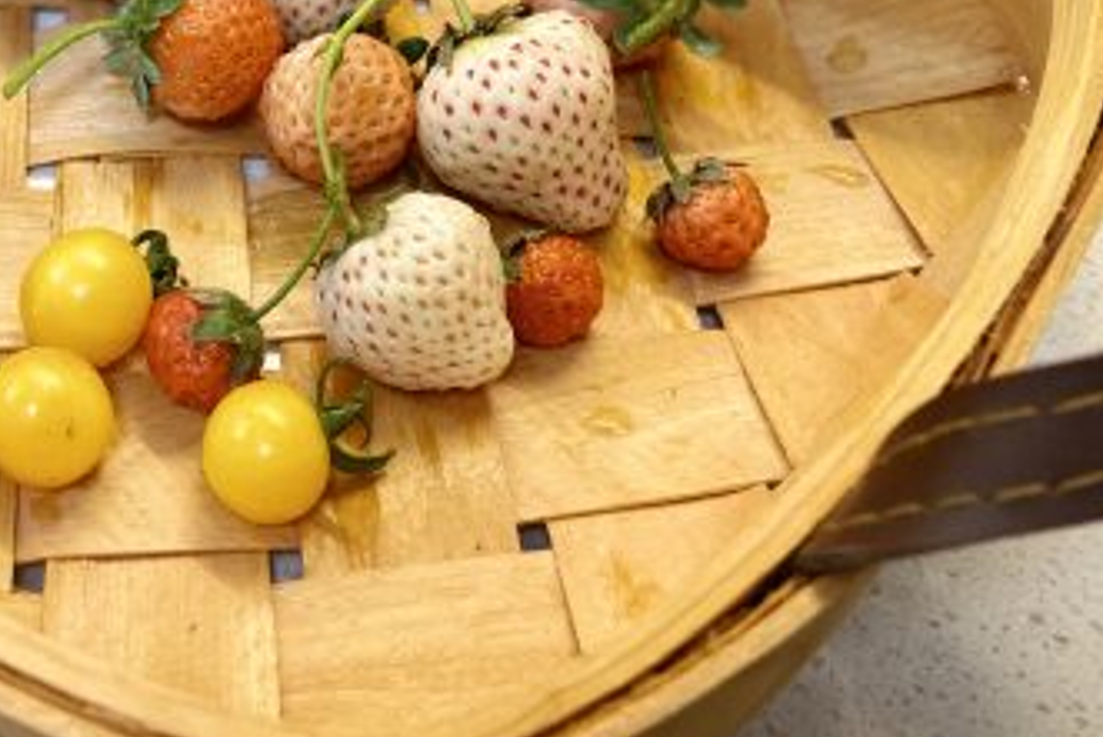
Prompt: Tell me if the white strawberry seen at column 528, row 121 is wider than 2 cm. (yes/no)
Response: Yes.

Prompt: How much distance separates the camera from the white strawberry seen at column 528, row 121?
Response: It's 45.0 cm away.

